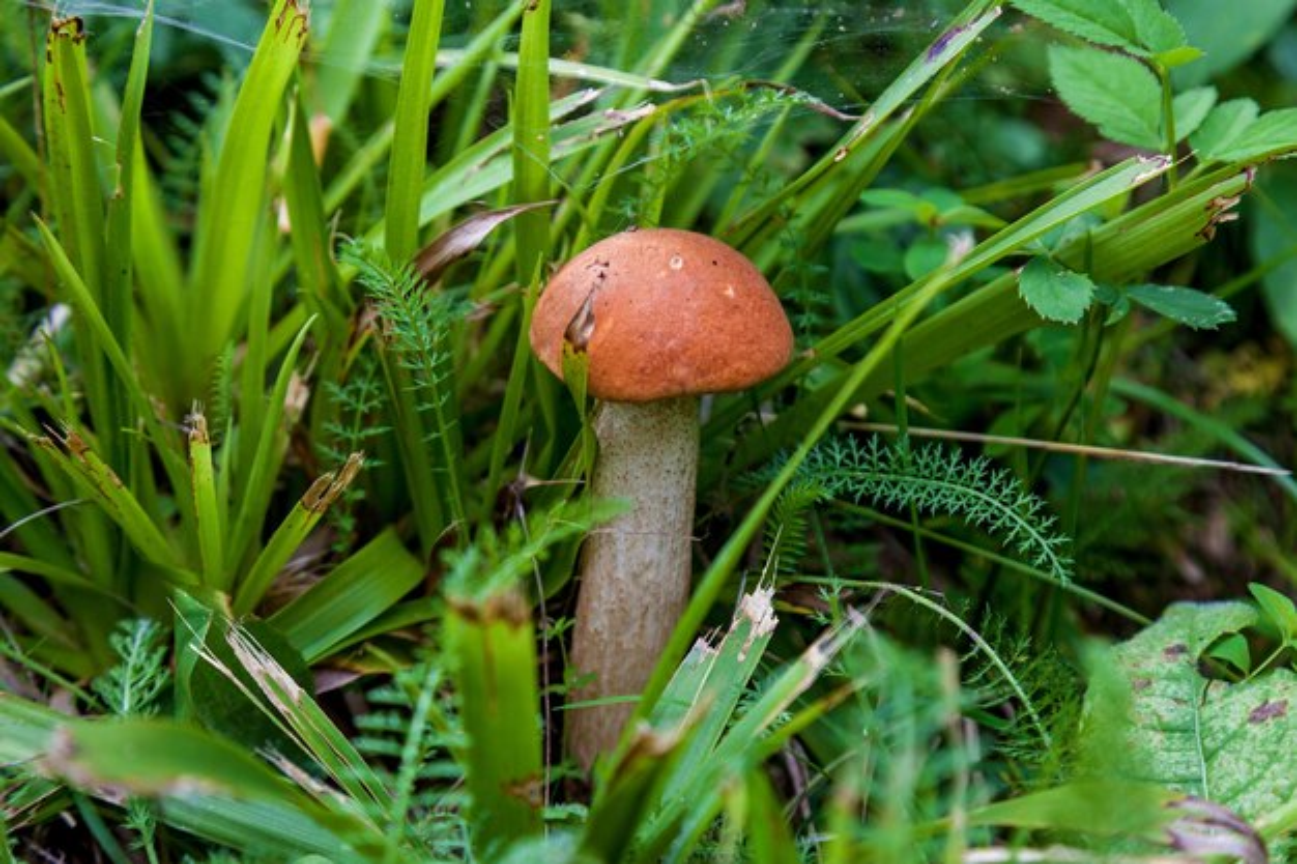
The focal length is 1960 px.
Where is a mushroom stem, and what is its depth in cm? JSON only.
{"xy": [635, 562], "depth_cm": 54.3}
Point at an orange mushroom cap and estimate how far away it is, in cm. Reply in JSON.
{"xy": [661, 318], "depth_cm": 48.7}
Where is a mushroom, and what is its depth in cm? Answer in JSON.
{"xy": [647, 432], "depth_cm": 52.8}
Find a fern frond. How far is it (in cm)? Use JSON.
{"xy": [943, 492], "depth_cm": 55.3}
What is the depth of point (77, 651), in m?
0.567
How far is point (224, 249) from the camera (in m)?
0.597
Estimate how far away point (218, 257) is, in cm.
59.7
